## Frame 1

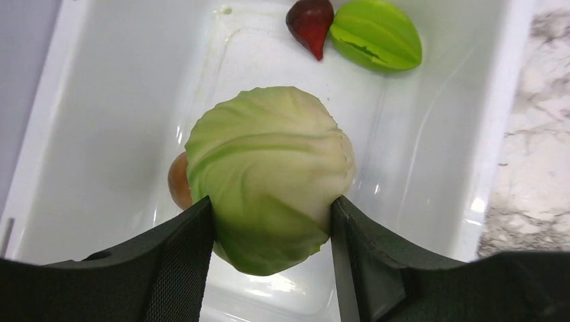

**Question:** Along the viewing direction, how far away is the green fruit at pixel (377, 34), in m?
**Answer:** About 0.281 metres from the camera.

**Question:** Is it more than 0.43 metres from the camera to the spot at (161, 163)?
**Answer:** Nope.

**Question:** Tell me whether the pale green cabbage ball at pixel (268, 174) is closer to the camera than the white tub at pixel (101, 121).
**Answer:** Yep.

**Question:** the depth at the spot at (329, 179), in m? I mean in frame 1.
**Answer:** I'd say 0.125 metres.

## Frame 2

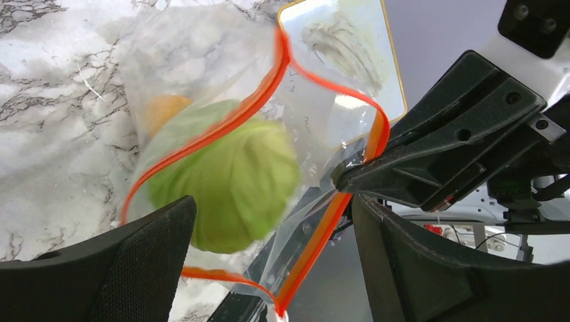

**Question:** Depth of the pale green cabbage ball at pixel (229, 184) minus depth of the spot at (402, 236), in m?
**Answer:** Depth difference is 0.083 metres.

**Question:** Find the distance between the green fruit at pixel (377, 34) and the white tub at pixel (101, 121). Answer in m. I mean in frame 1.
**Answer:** My estimate is 0.266 metres.

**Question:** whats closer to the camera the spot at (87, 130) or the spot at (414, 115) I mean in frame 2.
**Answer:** The spot at (414, 115) is closer.

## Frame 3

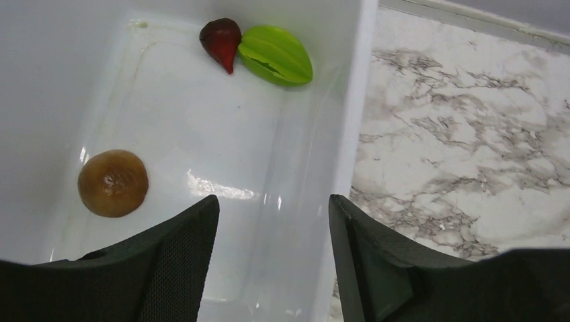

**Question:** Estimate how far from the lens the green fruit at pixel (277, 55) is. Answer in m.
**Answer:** It's about 0.347 metres away.

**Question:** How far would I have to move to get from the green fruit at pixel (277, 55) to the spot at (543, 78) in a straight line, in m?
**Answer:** I'd say 0.416 metres.

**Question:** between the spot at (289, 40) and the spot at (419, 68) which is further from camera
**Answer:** The spot at (419, 68), it's more distant.

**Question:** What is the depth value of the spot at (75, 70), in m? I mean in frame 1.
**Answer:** Depth: 0.220 metres.

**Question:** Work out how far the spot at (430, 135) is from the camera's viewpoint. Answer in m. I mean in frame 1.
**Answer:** The depth is 0.253 metres.

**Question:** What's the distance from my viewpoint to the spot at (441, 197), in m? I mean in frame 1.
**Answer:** I'd estimate 0.200 metres.

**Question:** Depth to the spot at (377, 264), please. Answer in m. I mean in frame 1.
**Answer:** Estimated at 0.070 metres.

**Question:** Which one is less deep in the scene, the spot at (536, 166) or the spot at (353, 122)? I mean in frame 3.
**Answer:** The spot at (353, 122) sits closer.

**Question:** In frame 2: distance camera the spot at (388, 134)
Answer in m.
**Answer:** 0.175 metres from the camera.

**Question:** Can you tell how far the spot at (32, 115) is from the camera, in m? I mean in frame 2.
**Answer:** That's 0.244 metres.

